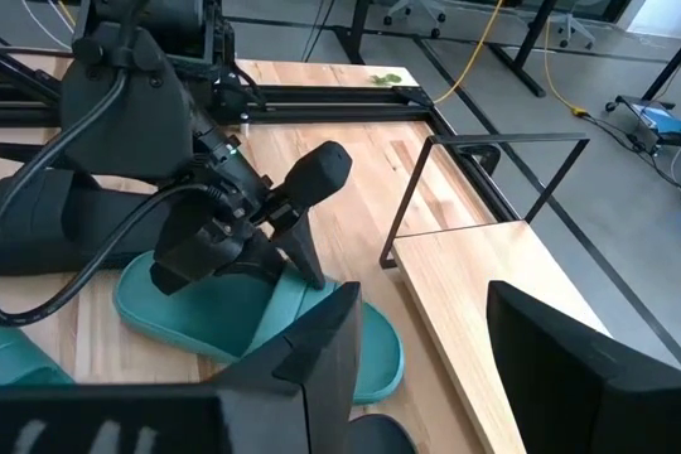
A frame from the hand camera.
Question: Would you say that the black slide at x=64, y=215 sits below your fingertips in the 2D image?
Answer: No.

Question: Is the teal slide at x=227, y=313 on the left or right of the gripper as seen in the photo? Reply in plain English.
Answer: My answer: left.

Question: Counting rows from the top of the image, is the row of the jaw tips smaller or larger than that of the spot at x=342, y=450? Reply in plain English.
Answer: The row number is smaller for the jaw tips.

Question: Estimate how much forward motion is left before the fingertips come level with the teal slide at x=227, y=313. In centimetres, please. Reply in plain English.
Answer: 21.4 cm.

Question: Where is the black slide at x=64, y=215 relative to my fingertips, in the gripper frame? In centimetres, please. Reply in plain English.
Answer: Move 30.8 cm to the left, 6.3 cm down and 25.3 cm forward.

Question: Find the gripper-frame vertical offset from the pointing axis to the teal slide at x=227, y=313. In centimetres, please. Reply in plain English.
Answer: The up/down offset of the teal slide at x=227, y=313 from the tool axis, in the gripper's own frame, is 14.1 cm down.

